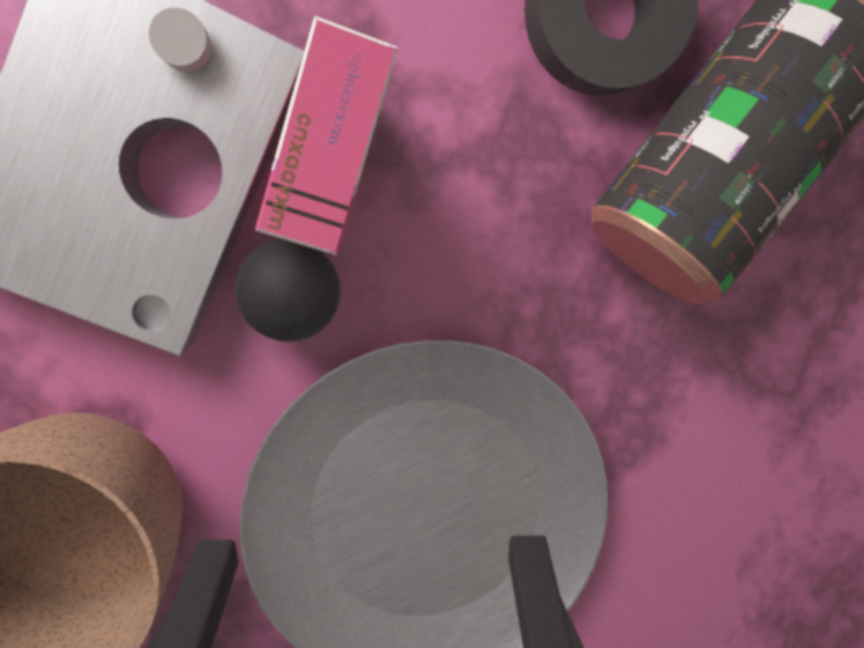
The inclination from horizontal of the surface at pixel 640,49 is 0°.
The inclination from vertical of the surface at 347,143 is 90°.
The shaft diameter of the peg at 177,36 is 0.020 meters.
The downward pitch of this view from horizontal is 77°.
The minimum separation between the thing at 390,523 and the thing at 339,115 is 0.051 meters.
